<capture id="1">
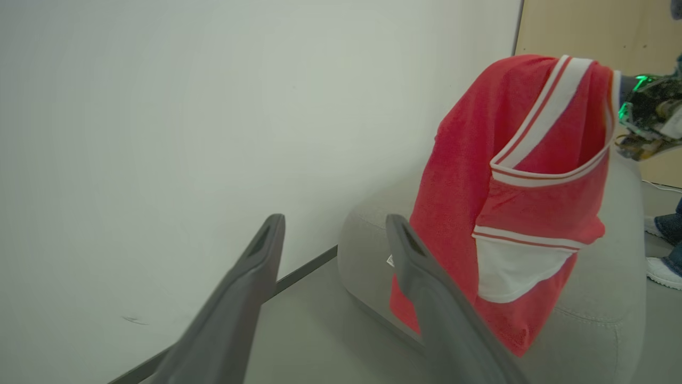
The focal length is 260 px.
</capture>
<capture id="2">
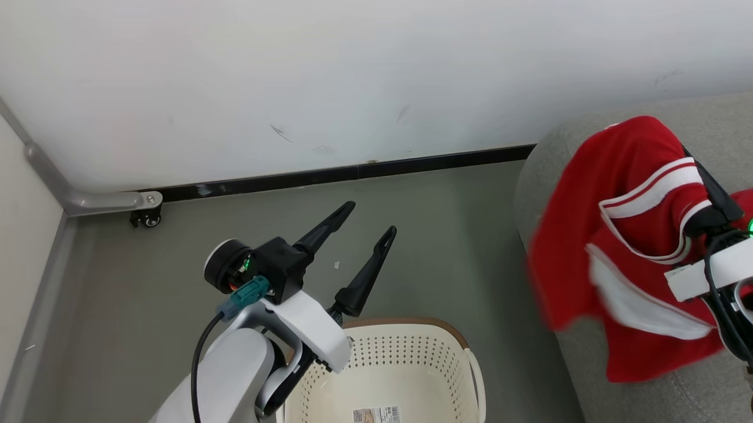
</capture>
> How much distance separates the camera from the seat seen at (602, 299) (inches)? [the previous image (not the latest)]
13 inches
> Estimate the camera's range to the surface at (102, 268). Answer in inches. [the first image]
19 inches
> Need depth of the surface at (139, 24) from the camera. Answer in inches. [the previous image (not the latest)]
17 inches
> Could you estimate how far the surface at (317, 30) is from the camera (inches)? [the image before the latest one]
26 inches
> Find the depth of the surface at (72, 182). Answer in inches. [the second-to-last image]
17 inches
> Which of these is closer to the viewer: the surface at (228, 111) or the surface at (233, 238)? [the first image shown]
The surface at (228, 111)
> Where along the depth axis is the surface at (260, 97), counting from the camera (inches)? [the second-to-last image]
25 inches
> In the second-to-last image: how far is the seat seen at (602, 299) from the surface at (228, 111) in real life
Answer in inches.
29 inches
